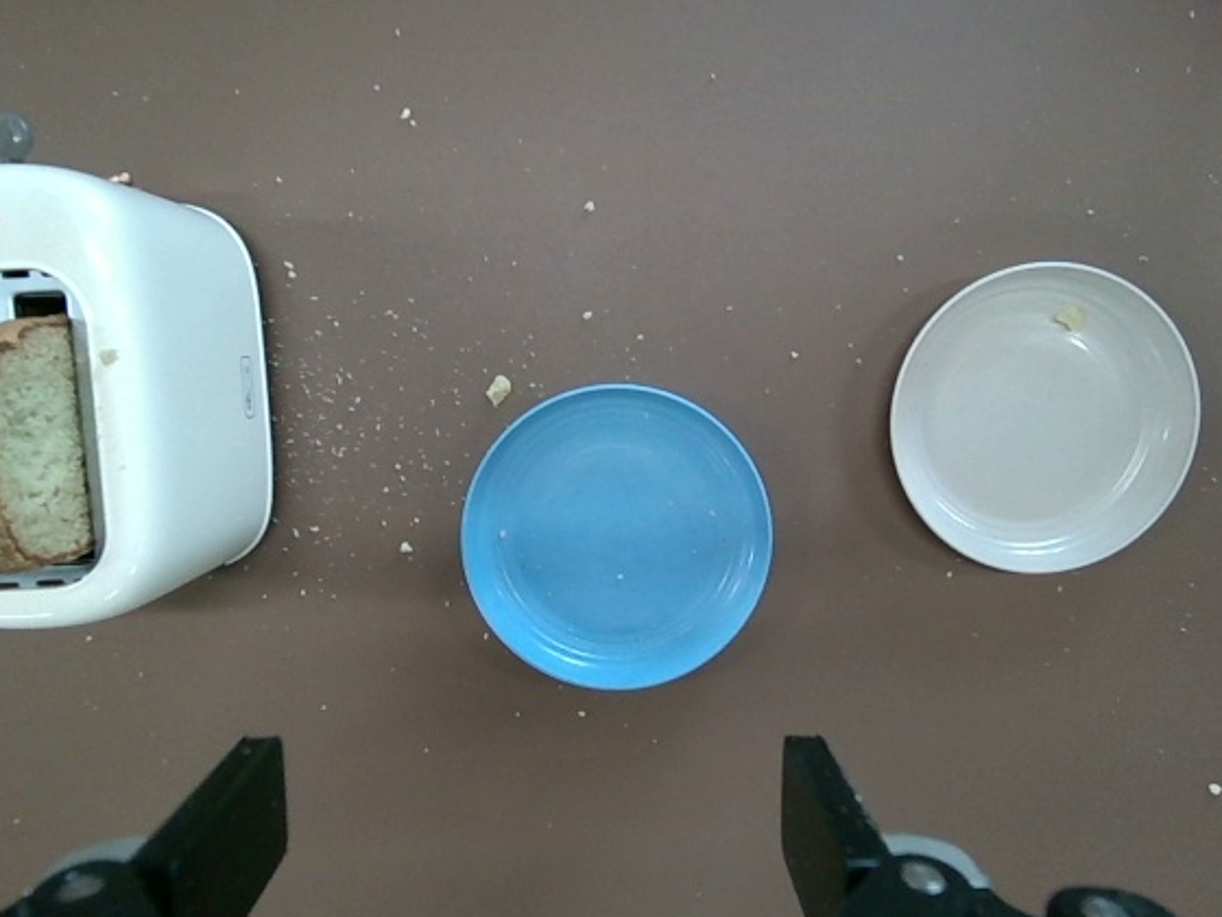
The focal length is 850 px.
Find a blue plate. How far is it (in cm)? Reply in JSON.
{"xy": [618, 514], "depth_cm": 55.5}
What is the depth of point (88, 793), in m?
0.580
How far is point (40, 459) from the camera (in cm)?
37.2
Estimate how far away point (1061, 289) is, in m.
0.533
